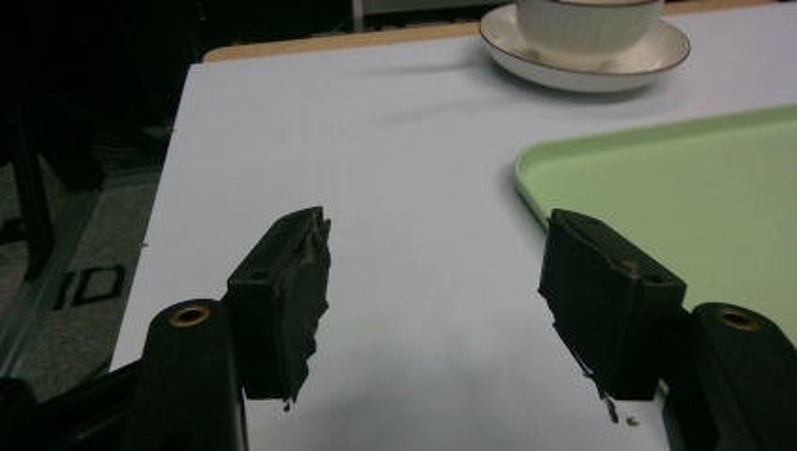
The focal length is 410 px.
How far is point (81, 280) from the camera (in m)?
1.038
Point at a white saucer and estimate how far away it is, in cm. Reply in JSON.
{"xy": [656, 53], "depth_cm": 36.0}
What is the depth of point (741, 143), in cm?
28.7
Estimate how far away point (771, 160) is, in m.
0.273
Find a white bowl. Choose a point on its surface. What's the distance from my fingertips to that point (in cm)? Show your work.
Where the fingertips would meet: at (433, 252), depth ≈ 11.4 cm
White bowl: at (579, 32), depth ≈ 31.3 cm
Ahead = object depth - fingertip depth = 31.3 - 11.4 = 19.9 cm
Right of the fingertips ≈ 13.0 cm
Down from the fingertips ≈ -15.6 cm
Straight-line distance = √(ahead² + right² + down²) = √(19.9² + 13.0² + (-15.6)²) = 28.4 cm
